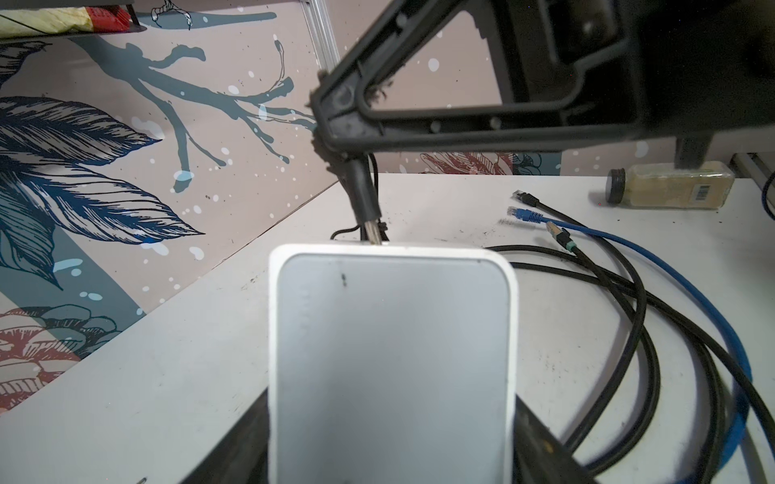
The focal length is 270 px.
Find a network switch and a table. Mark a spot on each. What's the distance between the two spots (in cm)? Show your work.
Network switch: pixel (392, 356), depth ≈ 7.6 cm
Table: pixel (168, 356), depth ≈ 33.9 cm
Difference in the image plane ≈ 29.4 cm
Depth difference = 33.9 − 7.6 = 26.3 cm
Distance = √(difference in the image plane² + depth difference²) = √(29.4² + 26.3²) = 39.4 cm
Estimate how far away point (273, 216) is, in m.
0.63
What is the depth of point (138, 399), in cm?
29.6
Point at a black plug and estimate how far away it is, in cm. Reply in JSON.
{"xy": [528, 199], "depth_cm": 41.9}
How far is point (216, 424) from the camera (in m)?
0.25
